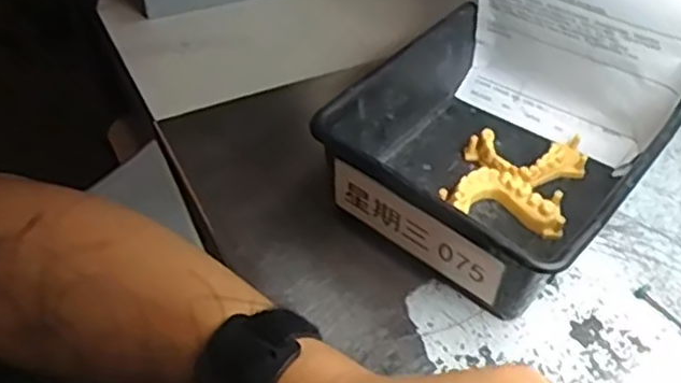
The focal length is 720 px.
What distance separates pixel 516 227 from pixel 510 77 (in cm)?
12.9

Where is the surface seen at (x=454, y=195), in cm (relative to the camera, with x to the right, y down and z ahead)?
(6.9, 0.2, 43.3)

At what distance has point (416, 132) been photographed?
496 millimetres

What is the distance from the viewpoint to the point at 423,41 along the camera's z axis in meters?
0.46

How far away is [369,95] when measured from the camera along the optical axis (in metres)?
0.43

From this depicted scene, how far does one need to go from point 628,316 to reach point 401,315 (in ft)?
0.43

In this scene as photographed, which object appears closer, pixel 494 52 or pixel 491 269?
pixel 491 269

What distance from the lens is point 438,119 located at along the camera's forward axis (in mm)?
511

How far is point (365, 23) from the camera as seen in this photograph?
0.57 m

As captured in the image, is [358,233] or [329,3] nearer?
[358,233]

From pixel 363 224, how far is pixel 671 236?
0.20m

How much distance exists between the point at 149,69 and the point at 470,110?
257mm

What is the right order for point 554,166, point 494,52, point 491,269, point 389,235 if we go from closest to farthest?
point 491,269 < point 389,235 < point 554,166 < point 494,52

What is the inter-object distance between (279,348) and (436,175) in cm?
19.9

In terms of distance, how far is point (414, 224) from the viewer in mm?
396

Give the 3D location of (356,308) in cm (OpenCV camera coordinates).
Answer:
(0.9, 6.5, 39.6)

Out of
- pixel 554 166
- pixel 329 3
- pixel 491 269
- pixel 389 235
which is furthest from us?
pixel 329 3

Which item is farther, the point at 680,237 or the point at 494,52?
the point at 494,52

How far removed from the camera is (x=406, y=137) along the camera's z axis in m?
0.49

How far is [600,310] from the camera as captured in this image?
0.40m

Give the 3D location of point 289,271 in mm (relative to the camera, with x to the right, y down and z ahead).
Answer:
(-29, 46, 414)

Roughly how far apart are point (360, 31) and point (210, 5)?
5.00 inches

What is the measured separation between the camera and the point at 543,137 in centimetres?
49.8
